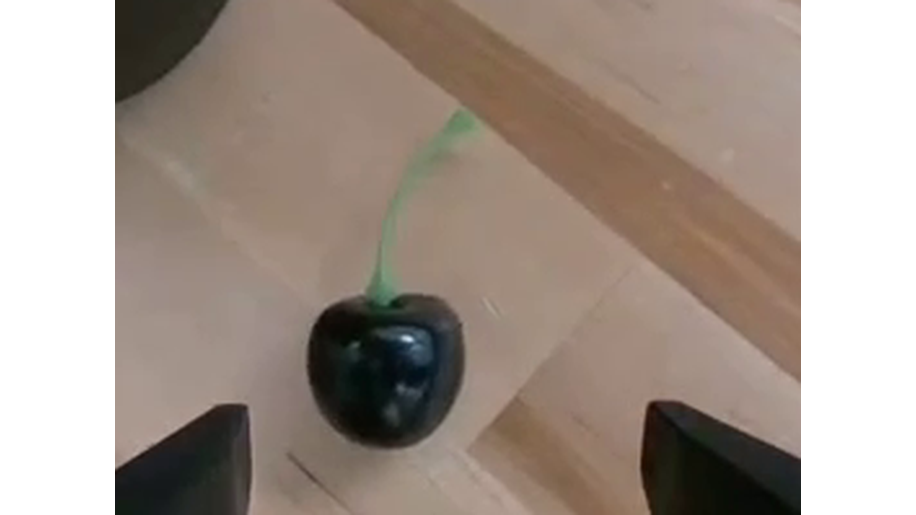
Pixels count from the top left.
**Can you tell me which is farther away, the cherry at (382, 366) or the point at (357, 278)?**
point at (357, 278)

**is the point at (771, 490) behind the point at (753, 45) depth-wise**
No.

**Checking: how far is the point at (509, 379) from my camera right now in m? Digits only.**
0.143

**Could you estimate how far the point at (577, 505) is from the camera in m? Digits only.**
0.141

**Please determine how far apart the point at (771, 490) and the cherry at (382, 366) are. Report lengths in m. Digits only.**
0.061

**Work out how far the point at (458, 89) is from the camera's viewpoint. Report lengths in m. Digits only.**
0.145

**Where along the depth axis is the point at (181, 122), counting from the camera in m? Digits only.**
0.153

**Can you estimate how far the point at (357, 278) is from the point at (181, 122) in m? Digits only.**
0.044

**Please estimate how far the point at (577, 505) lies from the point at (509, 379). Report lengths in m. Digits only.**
0.024

